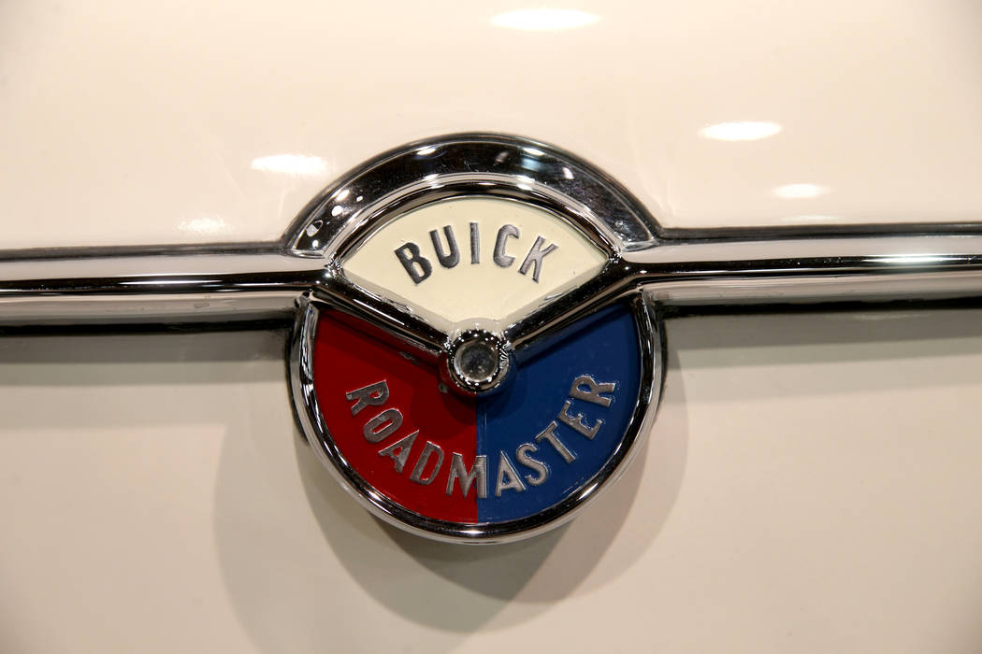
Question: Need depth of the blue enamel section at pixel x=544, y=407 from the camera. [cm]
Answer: I'd estimate 36.9 centimetres.

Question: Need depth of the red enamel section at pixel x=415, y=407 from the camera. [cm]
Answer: I'd estimate 37.0 centimetres.

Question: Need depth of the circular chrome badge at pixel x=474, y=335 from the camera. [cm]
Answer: I'd estimate 35.9 centimetres.

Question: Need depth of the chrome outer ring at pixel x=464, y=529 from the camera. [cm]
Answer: I'd estimate 36.9 centimetres.

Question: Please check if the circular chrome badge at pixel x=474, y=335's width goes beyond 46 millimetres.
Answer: Yes.

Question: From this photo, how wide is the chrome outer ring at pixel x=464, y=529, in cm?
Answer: I'd put it at 9.3 centimetres.

